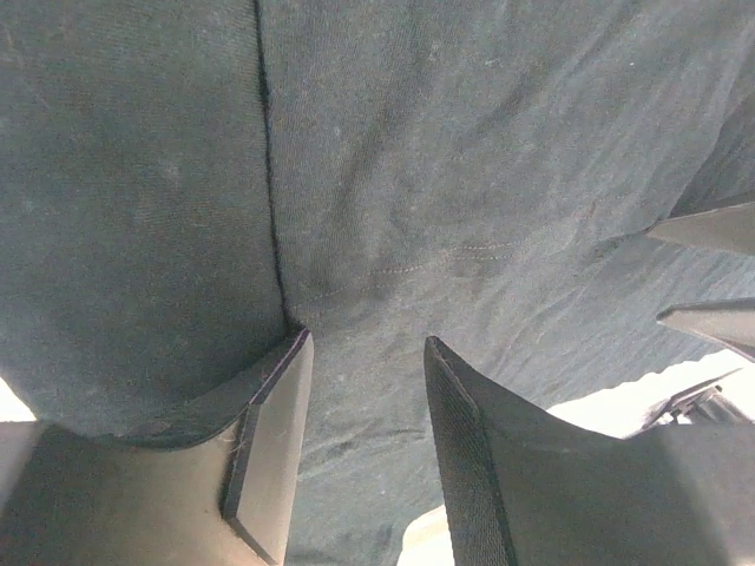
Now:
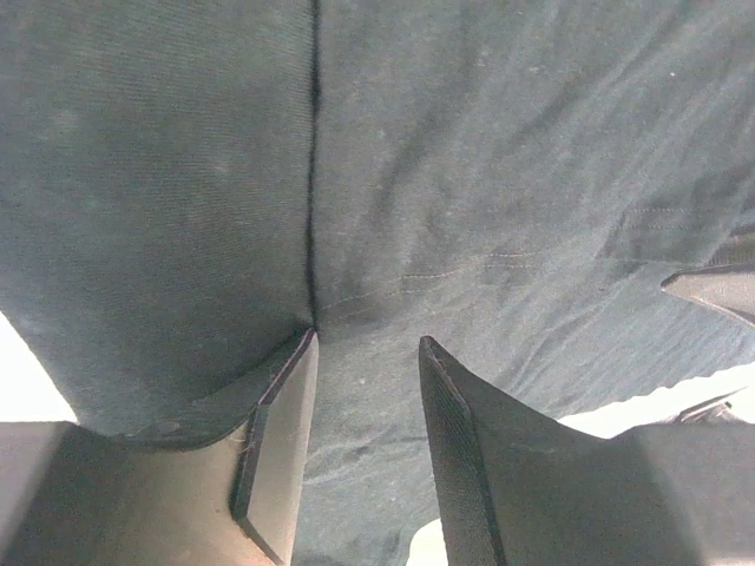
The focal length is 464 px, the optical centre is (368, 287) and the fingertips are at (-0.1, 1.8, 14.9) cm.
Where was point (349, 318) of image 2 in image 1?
[321, 317]
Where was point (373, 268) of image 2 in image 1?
[340, 265]
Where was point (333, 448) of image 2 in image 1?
[317, 444]
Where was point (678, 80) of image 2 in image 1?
[639, 70]
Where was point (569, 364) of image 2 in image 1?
[552, 353]
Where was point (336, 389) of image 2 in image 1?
[316, 388]
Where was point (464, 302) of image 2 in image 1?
[437, 295]
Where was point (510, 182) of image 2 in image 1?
[473, 175]
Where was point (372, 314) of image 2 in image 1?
[344, 311]
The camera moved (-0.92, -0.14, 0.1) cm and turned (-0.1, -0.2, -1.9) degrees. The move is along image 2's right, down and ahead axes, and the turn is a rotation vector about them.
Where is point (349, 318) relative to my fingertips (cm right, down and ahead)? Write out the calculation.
Same point in image 1: (321, 317)
Lens distortion: small
Without the rotation = (321, 317) rotated by (0.1, 0.2, 1.9) degrees = (322, 315)
Shift in x = 322 - 349 = -27 px
Pixels from centre = 322 - 368 = -46 px
Depth = (focal length * move right - pixels from centre * move ahead) / shift = (464 * (-0.92) - (-46) * 0.1) / (-27) = (-426.88 - (-4.6)) / (-27) = -422.28 / (-27) = 15.6 cm
Right of the camera = (x - centre x) * depth / focal length = (349 - 368) * 15.6 / 464 = -0.6 cm
Down from the camera = (y - centre y) * depth / focal length = (318 - 287) * 15.6 / 464 = 1.0 cm
From the fingertips = (right, down, depth) - fingertips = (-0.6, 1.0, 15.6) - (-0.1, 1.8, 14.9) = (-0.5, -0.8, 0.7) cm
If I closed now, would that point be between the fingertips? maybe
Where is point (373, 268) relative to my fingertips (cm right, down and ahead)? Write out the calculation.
Same point in image 1: (340, 265)
Lens distortion: small
Without the rotation = (340, 265) rotated by (0.1, 0.2, 1.9) degrees = (342, 263)
Shift in x = 342 - 373 = -31 px
Pixels from centre = 342 - 368 = -26 px
Depth = (focal length * move right - pixels from centre * move ahead) / shift = (464 * (-0.92) - (-26) * 0.1) / (-31) = (-426.88 - (-2.6)) / (-31) = -424.28 / (-31) = 13.7 cm
Right of the camera = (x - centre x) * depth / focal length = (373 - 368) * 13.7 / 464 = 0.1 cm
Down from the camera = (y - centre y) * depth / focal length = (268 - 287) * 13.7 / 464 = -0.6 cm
From the fingertips = (right, down, depth) - fingertips = (0.1, -0.6, 13.7) - (-0.1, 1.8, 14.9) = (0.2, -2.4, -1.2) cm
If I closed now, would that point be between the fingertips? no
